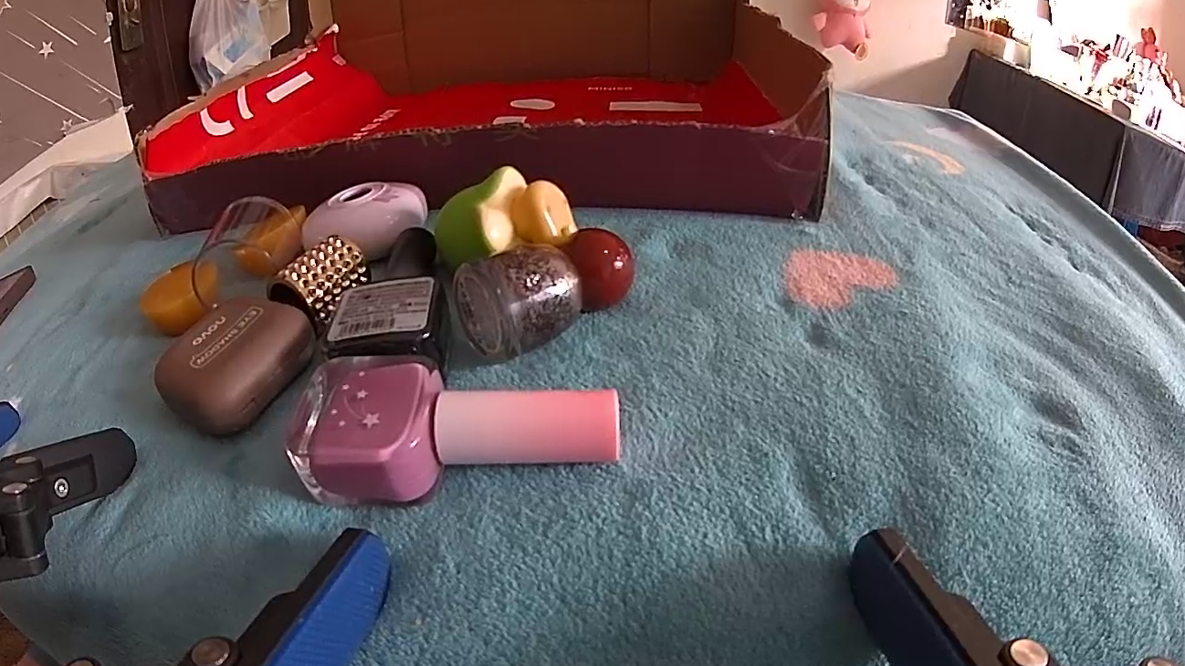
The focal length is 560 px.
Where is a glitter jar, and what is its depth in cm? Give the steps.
Location: (517, 300)
Endpoints: (456, 321), (580, 280)
Size in the image = sqrt((580 - 456)^2 + (321 - 280)^2) = 131 px
Physical size ≈ 3.7 cm
Depth = focal length * physical size / size in the image = 560 * 3.7 / 131 = 15.8 cm
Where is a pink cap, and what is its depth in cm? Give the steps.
Location: (453, 442)
Endpoints: (433, 428), (619, 425)
Size in the image = sqrt((619 - 433)^2 + (428 - 425)^2) = 186 px
Physical size ≈ 4.2 cm
Depth = focal length * physical size / size in the image = 560 * 4.2 / 186 = 12.6 cm
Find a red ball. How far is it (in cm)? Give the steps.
Location: (603, 268)
Endpoints: (587, 228), (617, 304)
Size in the image = sqrt((617 - 587)^2 + (304 - 228)^2) = 82 px
Physical size ≈ 2.6 cm
Depth = focal length * physical size / size in the image = 560 * 2.6 / 82 = 17.8 cm
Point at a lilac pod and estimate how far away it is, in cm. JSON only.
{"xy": [366, 213], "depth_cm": 19.1}
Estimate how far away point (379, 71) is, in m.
0.41
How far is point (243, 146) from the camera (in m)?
0.28
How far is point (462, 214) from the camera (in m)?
0.17
